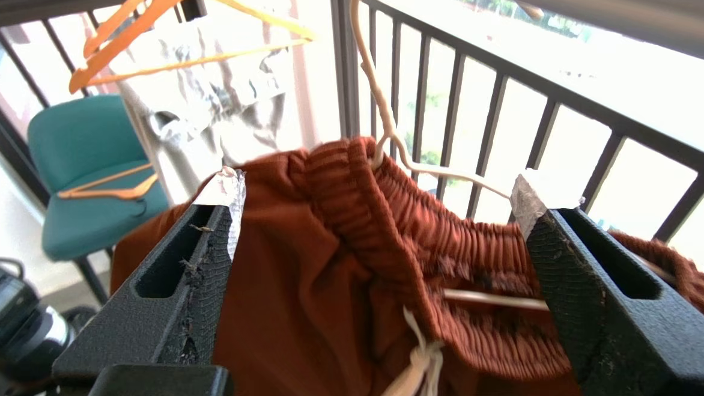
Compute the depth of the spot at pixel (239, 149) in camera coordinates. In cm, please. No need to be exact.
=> 61 centimeters.
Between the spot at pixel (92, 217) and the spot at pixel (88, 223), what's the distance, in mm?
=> 22 millimeters.
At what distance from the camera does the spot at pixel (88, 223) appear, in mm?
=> 929 millimeters.
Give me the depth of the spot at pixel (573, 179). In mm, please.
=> 758 millimeters.
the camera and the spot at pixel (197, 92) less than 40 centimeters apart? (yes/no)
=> No.
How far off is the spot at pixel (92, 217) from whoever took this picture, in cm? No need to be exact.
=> 95 centimeters.
